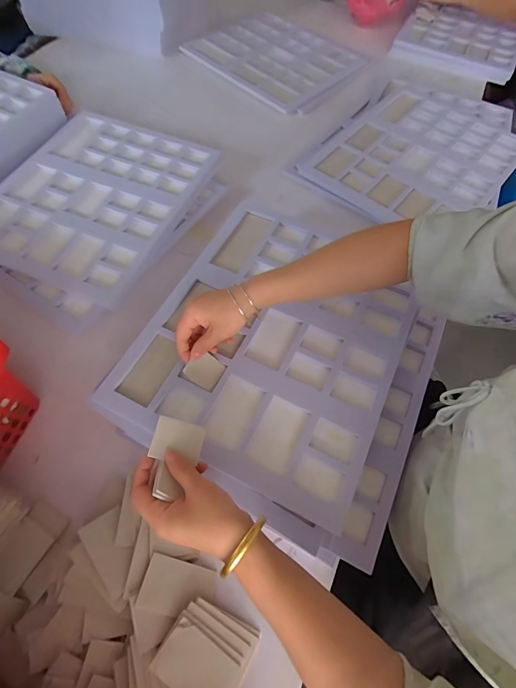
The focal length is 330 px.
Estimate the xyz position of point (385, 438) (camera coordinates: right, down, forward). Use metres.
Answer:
(0.176, 0.130, 0.454)

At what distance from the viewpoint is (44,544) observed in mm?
421

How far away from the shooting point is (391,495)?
1.371 feet

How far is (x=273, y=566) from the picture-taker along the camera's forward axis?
11.45 inches

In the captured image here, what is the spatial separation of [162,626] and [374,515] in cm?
27.3

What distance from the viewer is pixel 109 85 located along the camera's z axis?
3.397 ft

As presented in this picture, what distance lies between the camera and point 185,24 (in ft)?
2.993

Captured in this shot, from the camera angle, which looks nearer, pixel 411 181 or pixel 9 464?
pixel 9 464

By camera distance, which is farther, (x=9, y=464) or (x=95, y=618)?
(x=9, y=464)

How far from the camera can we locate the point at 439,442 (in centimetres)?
42.0

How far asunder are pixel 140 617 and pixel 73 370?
35.3 cm

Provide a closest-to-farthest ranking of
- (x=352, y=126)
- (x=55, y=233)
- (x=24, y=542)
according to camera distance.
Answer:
1. (x=24, y=542)
2. (x=55, y=233)
3. (x=352, y=126)

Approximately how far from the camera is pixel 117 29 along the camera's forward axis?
0.953 meters

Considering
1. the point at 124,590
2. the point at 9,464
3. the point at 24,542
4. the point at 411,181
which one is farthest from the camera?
the point at 411,181

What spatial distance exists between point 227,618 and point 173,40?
1.318 metres

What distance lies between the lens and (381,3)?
1.012 metres

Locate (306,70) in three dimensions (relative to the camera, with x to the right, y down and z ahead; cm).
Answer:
(13.4, -76.2, 92.1)

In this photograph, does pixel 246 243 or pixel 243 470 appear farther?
pixel 246 243

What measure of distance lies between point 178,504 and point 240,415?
14.8 cm

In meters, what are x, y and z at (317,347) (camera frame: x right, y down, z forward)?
(0.086, 0.004, 0.480)

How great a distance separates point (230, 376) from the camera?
1.494 feet

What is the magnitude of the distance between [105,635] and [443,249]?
55.7cm

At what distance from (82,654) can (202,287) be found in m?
0.474
